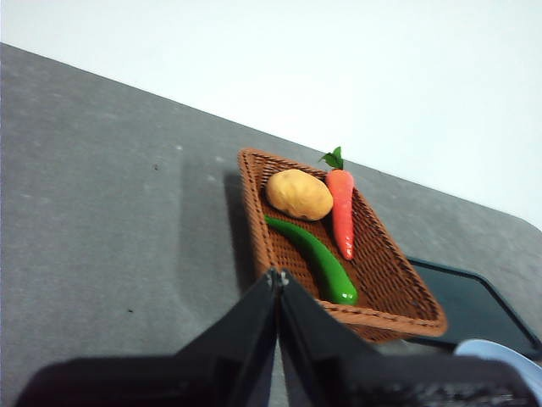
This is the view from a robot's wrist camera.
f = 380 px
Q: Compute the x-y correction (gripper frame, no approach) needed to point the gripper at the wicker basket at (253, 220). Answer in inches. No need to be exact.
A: The sideways and vertical offset from the gripper's axis to the wicker basket at (253, 220) is 1 in left and 3 in down.
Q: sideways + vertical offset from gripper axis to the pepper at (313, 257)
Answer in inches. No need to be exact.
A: Aligning the claw with the pepper at (313, 257) in gripper coordinates takes 2 in right and 5 in down.
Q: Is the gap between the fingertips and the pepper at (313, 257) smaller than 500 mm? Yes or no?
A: Yes
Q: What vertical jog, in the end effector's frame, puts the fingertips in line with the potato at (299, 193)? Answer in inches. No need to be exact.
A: In the end effector's frame, the vertical correction needed to align with the potato at (299, 193) is 3 in down.
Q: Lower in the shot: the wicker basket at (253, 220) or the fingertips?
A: In the shot, the fingertips appear lower than the wicker basket at (253, 220).
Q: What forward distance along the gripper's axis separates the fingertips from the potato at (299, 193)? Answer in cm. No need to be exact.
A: 34 cm more.
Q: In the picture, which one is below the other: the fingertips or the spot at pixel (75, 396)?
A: The spot at pixel (75, 396) appears below the fingertips in the picture.
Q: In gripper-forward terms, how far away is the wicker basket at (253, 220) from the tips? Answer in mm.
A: Around 235 mm to go.
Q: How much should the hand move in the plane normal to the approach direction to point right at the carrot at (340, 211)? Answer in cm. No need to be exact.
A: In the tool frame, pointing the fingers straight at the carrot at (340, 211) calls for a shift of 8 cm right and 12 cm down.
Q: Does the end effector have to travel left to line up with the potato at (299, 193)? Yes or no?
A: No
